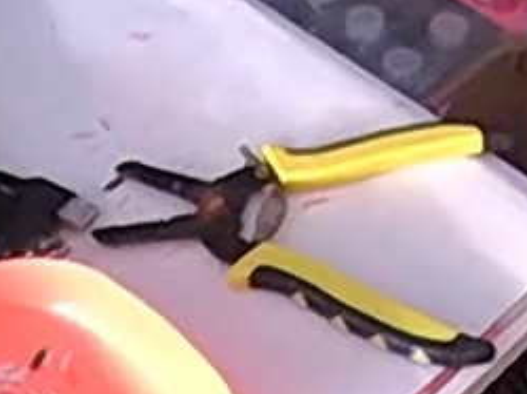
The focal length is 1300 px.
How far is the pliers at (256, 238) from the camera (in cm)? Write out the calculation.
Edge pixels: (117, 166), (482, 153)
True size parallel to the image plane ~ 14.5 cm
Size in pixels = sqrt((482 - 117)**2 + (166 - 153)**2) = 365 px
Depth = focal length * true size / size in pixels = 1300 * 14.5 / 365 = 51.6 cm
